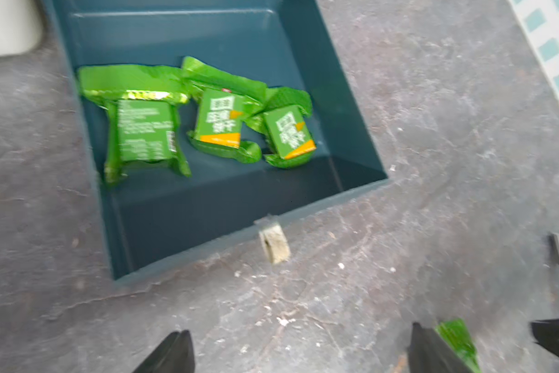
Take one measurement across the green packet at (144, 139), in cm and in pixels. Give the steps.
Real size ≈ 4.6 cm
Endpoints: (140, 100), (147, 167)
Size in pixels = sqrt((147 - 140)^2 + (167 - 100)^2) = 67 px
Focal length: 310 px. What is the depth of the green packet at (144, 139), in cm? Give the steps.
Depth = focal length * real size / size in pixels = 310 * 4.6 / 67 = 21.3 cm
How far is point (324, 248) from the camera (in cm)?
26.1
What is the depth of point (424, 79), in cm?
38.2
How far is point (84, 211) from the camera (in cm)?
20.5
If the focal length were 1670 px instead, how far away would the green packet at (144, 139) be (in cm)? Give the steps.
Depth = focal length * real size / size in pixels = 1670 * 4.6 / 67 = 114.7 cm
